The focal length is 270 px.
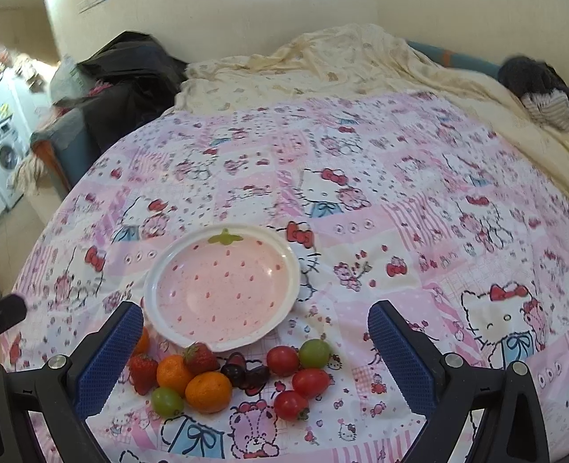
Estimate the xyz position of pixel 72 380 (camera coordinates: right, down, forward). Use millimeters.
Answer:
(-60, 45, 53)

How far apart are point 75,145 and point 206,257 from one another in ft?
1.569

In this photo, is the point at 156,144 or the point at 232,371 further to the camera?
the point at 156,144

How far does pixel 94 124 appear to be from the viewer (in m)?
0.581

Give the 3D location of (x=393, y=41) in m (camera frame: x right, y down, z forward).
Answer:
(0.599, -0.975, 1.094)

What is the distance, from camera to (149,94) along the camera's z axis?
1.000 m

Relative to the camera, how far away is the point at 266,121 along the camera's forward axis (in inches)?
28.36

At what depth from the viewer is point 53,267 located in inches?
13.16

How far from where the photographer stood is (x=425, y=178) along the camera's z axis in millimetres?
449

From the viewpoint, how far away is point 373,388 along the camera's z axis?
223 mm

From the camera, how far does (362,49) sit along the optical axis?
1.178m

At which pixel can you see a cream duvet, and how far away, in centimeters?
[355,64], 115.0 centimeters

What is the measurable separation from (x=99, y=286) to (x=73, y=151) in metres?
0.393

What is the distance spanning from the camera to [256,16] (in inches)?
47.84

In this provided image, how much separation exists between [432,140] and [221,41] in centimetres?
133.9

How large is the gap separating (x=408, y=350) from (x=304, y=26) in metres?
1.732

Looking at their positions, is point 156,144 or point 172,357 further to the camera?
point 156,144

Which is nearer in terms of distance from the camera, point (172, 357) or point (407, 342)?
point (407, 342)

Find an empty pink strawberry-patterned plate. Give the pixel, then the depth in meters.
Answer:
(222, 286), 0.349 meters
